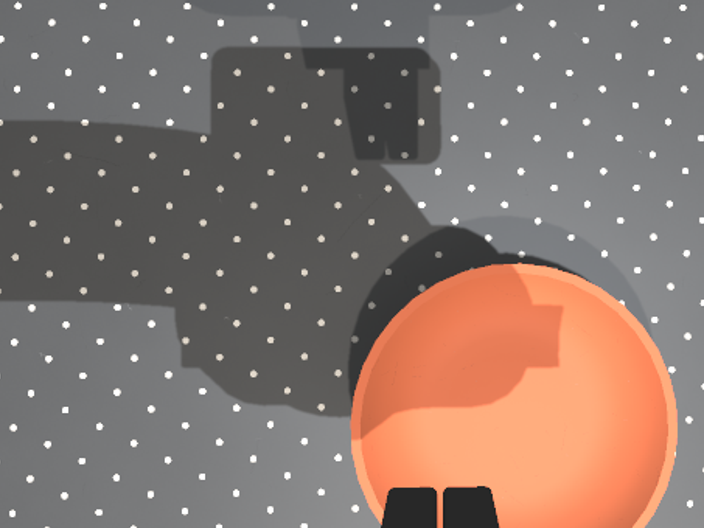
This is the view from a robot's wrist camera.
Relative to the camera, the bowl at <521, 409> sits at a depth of 24.0 cm.
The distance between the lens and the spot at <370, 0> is 24.7 cm.
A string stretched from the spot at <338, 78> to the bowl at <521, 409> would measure 12.9 cm.
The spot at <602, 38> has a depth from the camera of 23.8 cm.
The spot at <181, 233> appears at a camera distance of 25.6 cm.
